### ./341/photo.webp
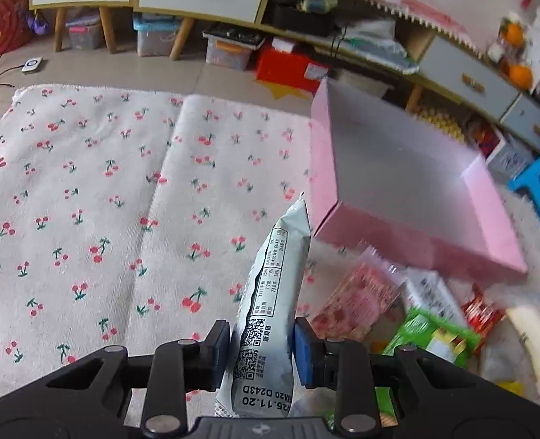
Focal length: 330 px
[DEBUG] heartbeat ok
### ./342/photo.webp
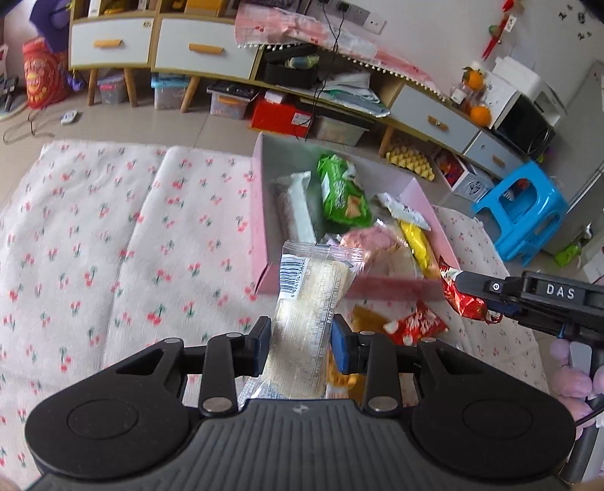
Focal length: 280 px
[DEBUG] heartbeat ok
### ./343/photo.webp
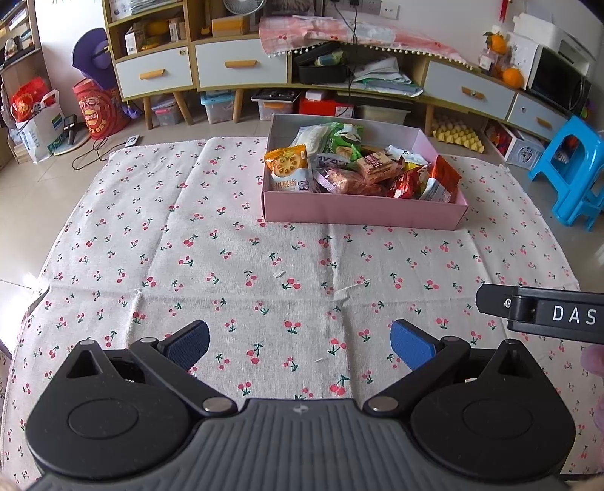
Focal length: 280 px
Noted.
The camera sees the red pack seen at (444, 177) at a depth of three hundred five millimetres.
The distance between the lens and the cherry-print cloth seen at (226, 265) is two hundred eighty-three millimetres.
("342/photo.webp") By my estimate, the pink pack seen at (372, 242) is two hundred sixty millimetres from the camera.
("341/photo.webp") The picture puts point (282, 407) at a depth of one hundred thirteen millimetres.
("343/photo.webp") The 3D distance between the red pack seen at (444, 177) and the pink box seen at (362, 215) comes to one hundred eighteen millimetres.
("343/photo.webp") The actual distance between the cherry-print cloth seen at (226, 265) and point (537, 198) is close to one thousand four hundred one millimetres.
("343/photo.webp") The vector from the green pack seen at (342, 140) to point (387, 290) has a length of two hundred twelve millimetres.
